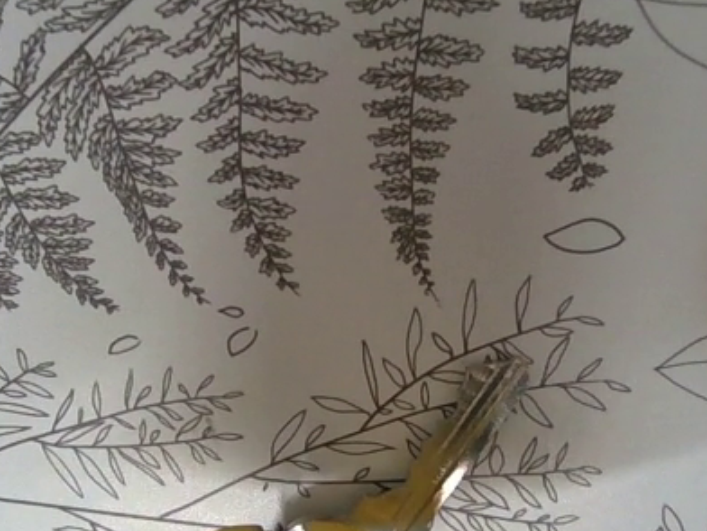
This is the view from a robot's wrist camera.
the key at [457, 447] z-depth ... 0.099 m
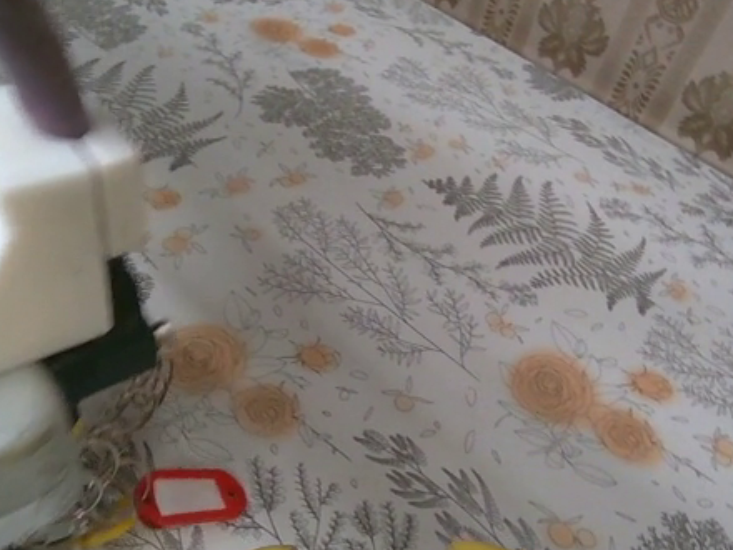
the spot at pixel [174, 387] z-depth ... 0.293 m
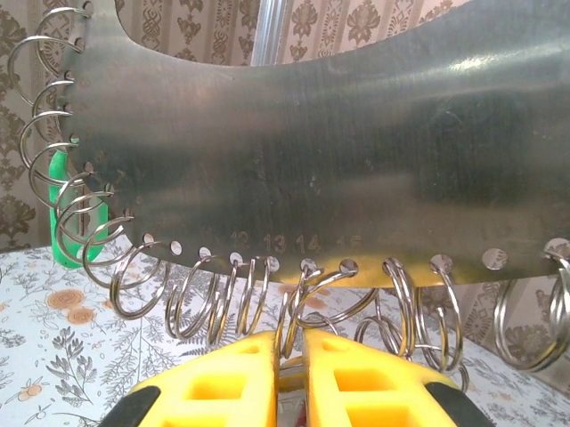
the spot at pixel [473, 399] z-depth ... 0.409 m
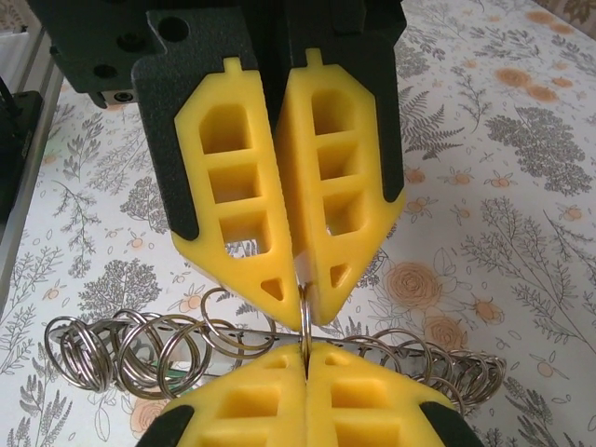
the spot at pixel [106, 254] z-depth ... 0.304 m
